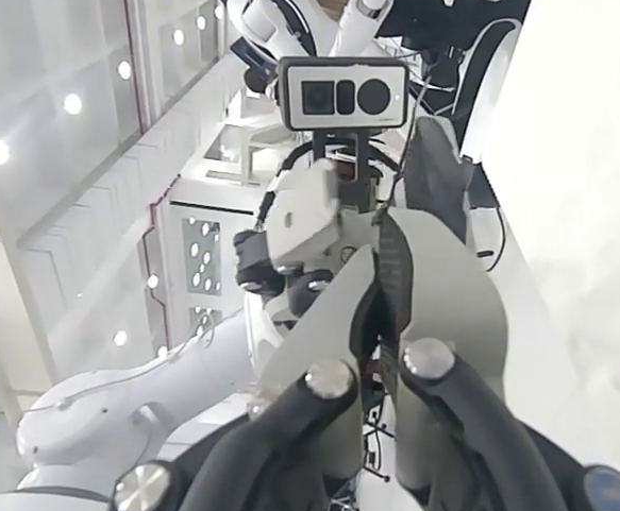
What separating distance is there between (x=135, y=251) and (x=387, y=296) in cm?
652.1

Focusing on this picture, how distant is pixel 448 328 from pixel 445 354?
1.2 centimetres

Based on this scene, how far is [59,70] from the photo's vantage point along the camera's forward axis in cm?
515.3

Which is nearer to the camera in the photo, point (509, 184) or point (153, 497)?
point (153, 497)

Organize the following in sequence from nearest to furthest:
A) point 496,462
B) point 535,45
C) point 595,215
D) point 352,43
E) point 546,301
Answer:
point 496,462
point 595,215
point 546,301
point 535,45
point 352,43

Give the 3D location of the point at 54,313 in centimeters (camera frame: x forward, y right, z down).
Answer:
(531.2, -247.7, 58.8)

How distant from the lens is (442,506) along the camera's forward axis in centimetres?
8.3

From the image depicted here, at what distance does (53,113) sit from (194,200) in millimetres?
1684

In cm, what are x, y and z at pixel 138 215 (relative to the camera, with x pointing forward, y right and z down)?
(606.5, -190.6, -48.6)

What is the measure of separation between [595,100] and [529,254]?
14.1cm

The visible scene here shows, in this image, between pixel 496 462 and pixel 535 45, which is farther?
pixel 535 45

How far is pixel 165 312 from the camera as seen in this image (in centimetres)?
645.8

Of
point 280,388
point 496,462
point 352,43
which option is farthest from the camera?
point 352,43

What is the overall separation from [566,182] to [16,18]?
17.890 feet

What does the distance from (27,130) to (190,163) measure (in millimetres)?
1866

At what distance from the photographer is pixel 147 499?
0.076m

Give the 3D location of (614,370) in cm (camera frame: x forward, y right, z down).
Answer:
(27.0, 19.2, 7.1)

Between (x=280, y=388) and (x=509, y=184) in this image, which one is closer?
(x=280, y=388)

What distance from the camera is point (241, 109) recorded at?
20.588 ft

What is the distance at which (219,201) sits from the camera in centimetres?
617.6

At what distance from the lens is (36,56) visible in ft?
16.102

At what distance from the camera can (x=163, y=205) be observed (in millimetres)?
6183

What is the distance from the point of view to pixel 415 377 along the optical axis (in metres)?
0.084
